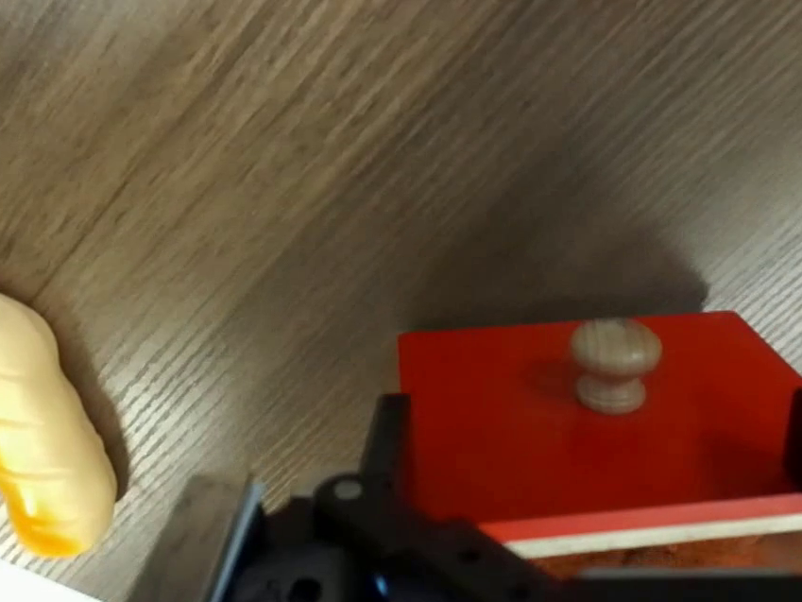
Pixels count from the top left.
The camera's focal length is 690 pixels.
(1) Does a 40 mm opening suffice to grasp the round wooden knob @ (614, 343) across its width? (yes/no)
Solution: yes
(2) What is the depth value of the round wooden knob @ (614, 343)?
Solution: 18.0 cm
